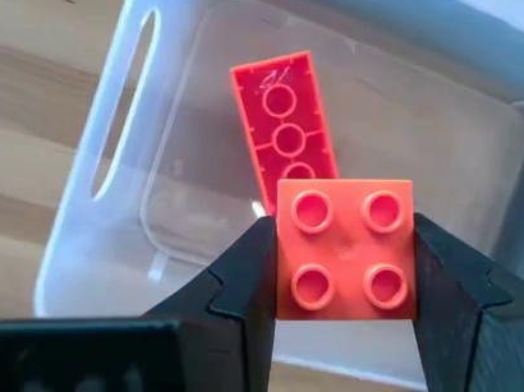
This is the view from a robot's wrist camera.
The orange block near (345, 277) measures 3.0 cm across.
